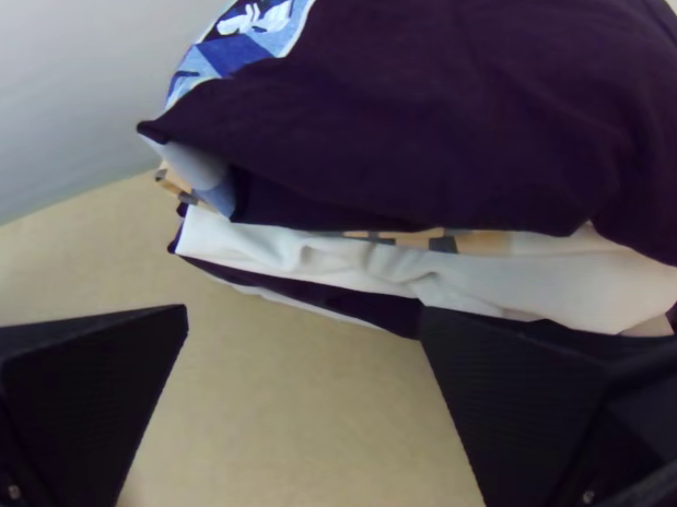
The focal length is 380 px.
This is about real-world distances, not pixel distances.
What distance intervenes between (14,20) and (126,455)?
1.570 feet

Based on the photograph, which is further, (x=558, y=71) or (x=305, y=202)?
(x=305, y=202)

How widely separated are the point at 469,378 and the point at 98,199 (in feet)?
1.299

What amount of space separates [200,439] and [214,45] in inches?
9.61

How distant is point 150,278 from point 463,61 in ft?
0.921

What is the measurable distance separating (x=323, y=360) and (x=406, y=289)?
8.6cm

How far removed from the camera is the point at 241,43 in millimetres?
164

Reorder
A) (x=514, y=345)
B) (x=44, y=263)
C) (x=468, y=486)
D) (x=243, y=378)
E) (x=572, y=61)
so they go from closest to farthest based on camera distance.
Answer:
(x=514, y=345) < (x=572, y=61) < (x=468, y=486) < (x=243, y=378) < (x=44, y=263)

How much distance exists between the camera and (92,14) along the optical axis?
0.290 meters

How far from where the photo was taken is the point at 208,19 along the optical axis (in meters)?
0.355

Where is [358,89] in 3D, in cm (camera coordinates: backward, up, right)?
(-13.3, 6.2, 0.8)

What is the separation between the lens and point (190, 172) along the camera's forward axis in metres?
0.148

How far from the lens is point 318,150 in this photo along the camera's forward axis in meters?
0.126

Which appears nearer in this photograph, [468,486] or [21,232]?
[468,486]

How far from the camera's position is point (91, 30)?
0.997 feet

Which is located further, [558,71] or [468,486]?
[468,486]

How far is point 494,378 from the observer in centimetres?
7.3

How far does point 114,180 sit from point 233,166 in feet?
1.430

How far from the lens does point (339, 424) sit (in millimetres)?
226

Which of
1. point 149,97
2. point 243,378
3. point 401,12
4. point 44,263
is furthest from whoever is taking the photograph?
point 149,97

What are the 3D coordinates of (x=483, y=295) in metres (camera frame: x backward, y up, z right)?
(-0.172, -0.021, 0.071)

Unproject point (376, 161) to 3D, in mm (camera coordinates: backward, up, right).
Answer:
(-126, 32, 13)

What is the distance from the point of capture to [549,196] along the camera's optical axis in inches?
4.51
